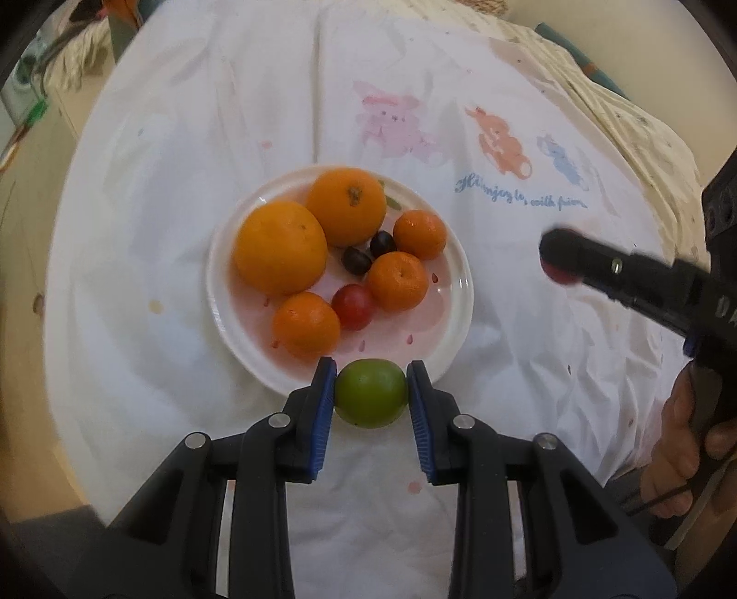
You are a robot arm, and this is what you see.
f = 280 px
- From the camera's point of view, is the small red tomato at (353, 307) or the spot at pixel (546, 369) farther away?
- the spot at pixel (546, 369)
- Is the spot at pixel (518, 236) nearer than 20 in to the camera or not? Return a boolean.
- true
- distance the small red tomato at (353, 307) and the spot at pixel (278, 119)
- approx. 8.3 in
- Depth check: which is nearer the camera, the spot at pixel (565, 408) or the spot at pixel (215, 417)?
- the spot at pixel (215, 417)
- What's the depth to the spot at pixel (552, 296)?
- approx. 10.3 in
